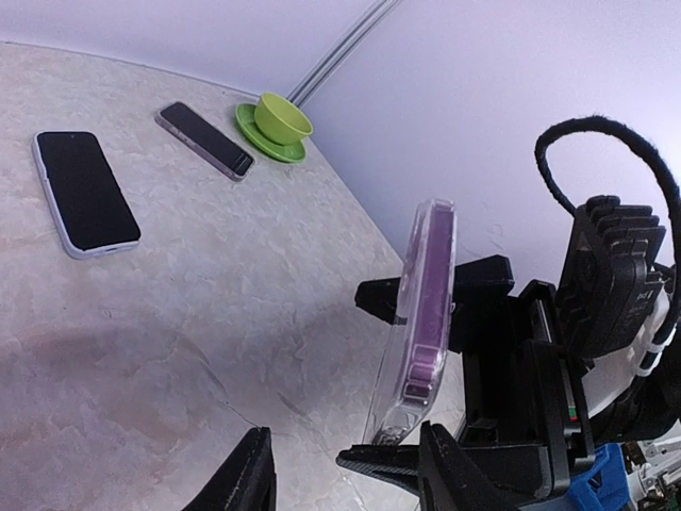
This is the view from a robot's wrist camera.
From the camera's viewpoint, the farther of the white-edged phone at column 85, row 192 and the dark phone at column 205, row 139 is the dark phone.
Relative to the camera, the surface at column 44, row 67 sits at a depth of 32.1 centimetres.
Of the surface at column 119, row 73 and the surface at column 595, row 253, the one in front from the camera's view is the surface at column 595, row 253.
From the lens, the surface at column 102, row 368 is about 21.6 centimetres away.
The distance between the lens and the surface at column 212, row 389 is 27.1 centimetres.
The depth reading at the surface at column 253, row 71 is 70.5 centimetres.
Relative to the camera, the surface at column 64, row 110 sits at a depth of 31.8 centimetres.
